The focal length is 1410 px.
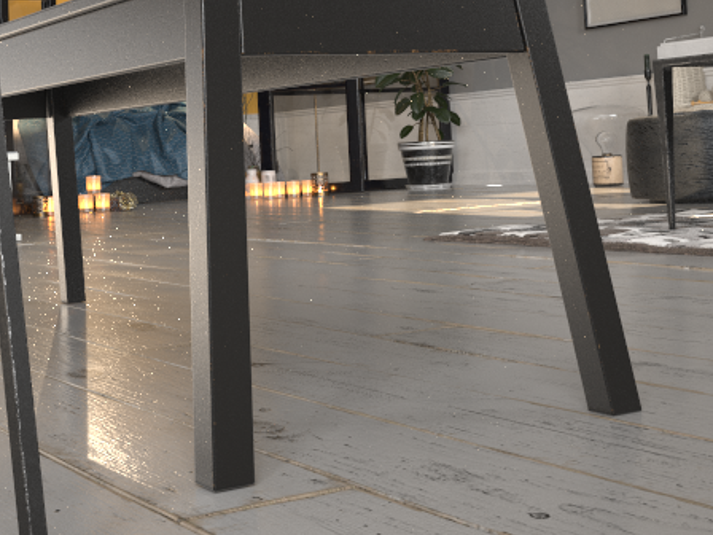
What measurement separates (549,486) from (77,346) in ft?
3.86

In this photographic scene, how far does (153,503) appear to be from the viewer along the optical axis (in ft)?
3.86

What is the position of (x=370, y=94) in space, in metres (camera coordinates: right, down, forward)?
(0.09, -1.10, 8.96)

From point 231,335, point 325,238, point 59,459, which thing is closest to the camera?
point 231,335

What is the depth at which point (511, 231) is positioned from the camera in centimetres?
385

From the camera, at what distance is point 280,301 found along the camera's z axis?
2.65m

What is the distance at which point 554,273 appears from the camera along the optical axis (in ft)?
9.55

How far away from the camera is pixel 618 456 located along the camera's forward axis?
1242 millimetres

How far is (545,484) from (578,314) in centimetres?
30

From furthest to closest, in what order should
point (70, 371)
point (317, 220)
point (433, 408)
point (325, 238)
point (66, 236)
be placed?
point (317, 220) → point (325, 238) → point (66, 236) → point (70, 371) → point (433, 408)

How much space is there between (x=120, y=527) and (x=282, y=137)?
7.53 m

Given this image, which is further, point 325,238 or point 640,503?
point 325,238

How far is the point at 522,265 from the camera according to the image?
123 inches

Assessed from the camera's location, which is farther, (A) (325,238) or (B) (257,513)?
(A) (325,238)

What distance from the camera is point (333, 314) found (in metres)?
2.40

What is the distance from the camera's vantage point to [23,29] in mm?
1688

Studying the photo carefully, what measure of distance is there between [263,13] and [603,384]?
1.63 feet

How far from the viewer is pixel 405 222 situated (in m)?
5.11

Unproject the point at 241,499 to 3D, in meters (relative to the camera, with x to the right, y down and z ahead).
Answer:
(-0.09, 0.18, 1.18)

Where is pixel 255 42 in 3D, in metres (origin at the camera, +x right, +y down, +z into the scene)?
(-0.09, -0.20, 1.26)

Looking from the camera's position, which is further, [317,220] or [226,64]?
[317,220]

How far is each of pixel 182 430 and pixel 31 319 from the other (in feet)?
3.92

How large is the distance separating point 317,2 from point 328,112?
7213mm
